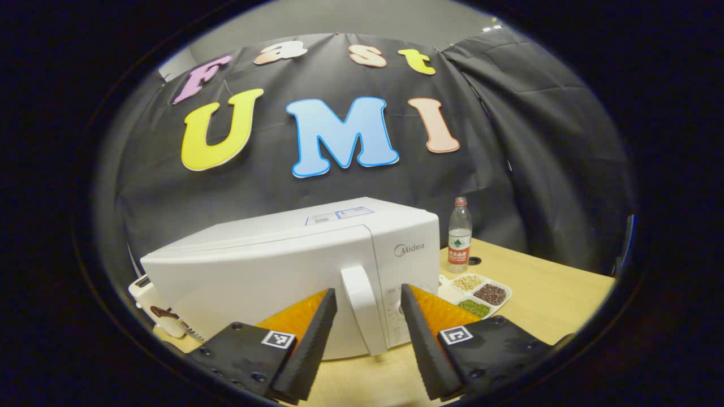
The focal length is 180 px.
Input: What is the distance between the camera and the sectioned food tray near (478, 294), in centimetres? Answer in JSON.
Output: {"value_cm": 30.8}
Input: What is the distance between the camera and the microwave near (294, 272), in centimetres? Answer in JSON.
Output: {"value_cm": 14.4}
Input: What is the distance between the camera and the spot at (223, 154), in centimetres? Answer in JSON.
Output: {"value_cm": 42.0}
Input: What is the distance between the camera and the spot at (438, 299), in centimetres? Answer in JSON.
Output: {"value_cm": 10.2}
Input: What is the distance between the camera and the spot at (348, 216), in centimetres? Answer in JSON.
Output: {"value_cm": 22.7}
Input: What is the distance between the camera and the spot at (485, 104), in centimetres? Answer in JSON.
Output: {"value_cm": 69.5}
